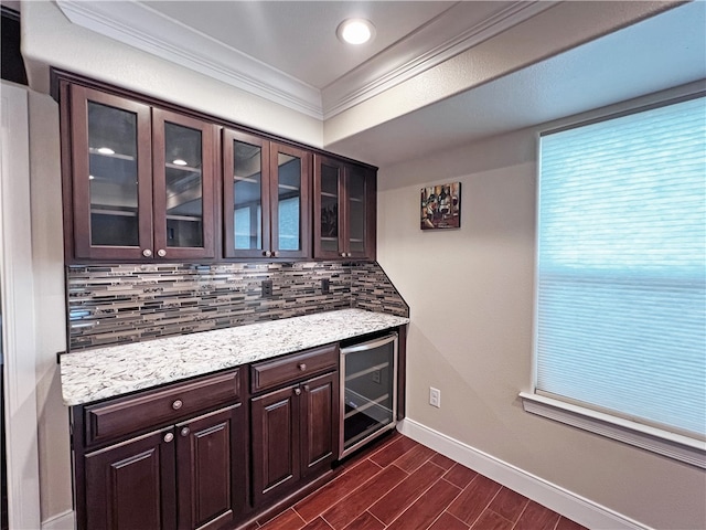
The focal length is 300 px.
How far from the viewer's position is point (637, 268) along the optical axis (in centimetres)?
150

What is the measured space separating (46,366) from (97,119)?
3.95ft

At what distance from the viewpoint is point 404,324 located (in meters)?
2.40

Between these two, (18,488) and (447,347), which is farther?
(447,347)

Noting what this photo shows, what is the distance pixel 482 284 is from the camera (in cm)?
203

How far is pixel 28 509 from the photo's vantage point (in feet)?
4.78

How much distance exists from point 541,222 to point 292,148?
1.63 meters

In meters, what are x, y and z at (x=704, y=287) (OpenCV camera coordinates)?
(1.55, 0.10, 1.34)

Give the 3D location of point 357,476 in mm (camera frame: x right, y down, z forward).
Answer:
(33, 1387, 1998)

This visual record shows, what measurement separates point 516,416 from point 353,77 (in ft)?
7.54

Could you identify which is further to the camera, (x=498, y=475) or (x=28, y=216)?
(x=498, y=475)

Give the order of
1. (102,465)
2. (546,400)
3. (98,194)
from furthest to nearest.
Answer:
1. (546,400)
2. (98,194)
3. (102,465)

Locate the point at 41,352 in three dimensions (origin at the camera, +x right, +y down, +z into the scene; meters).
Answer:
(-1.51, 0.42, 1.47)

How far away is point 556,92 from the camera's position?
1435 mm

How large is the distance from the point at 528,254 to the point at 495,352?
66cm

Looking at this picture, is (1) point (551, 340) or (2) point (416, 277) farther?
(2) point (416, 277)

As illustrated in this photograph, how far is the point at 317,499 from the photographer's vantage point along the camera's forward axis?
5.90 feet

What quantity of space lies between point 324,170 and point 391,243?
2.66 ft

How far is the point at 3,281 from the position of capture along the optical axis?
1.40m

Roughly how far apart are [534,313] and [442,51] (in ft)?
4.95

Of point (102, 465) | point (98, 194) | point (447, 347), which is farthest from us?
point (447, 347)

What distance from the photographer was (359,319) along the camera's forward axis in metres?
2.40

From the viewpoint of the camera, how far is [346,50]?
62.8 inches
